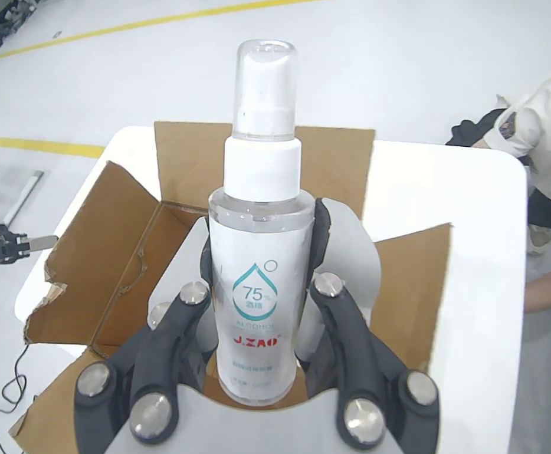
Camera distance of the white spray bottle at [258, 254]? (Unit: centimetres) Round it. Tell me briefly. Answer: Its depth is about 10 cm.
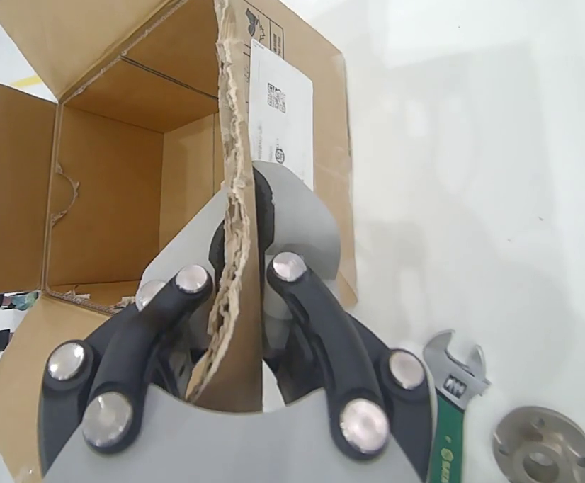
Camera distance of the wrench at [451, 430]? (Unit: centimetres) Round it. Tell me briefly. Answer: Its depth is about 26 cm.
